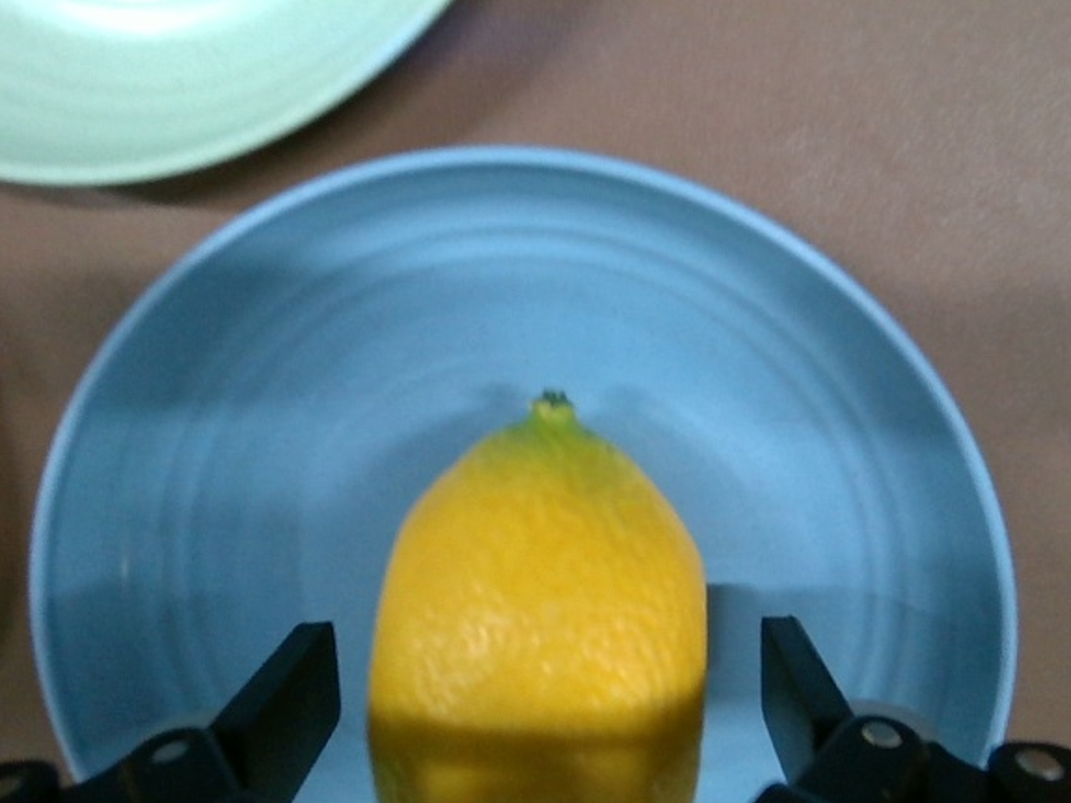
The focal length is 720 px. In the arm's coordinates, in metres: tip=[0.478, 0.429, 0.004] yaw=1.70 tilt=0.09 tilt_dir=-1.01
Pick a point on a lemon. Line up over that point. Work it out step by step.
Lemon: at (539, 662)
Where the gripper would land: (551, 628)
Offset right in the picture ≈ 0.005 m
Offset up in the picture ≈ 0.023 m, ignoring height (the point only appears below the landing spot because of the viewpoint)
Picture right, in the arm's axes = (cos(yaw), sin(yaw)) = (cos(1.70), sin(1.70)) = (-0.129, 0.992)
Picture up, in the arm's axes = (-sin(yaw), cos(yaw)) = (-0.992, -0.129)
Move = offset right × picture right + offset up × picture up = 0.005 × (-0.129, 0.992) + 0.023 × (-0.992, -0.129) = (-0.023, 0.002) m
Goal = tip + move = (0.478, 0.429) + (-0.023, 0.002) = (0.455, 0.431) m
Length of the move = √((-0.023)² + 0.002²) = 0.023 m
Lined up already (within 0.02 m)? 0.023 ≥ 0.02, so no
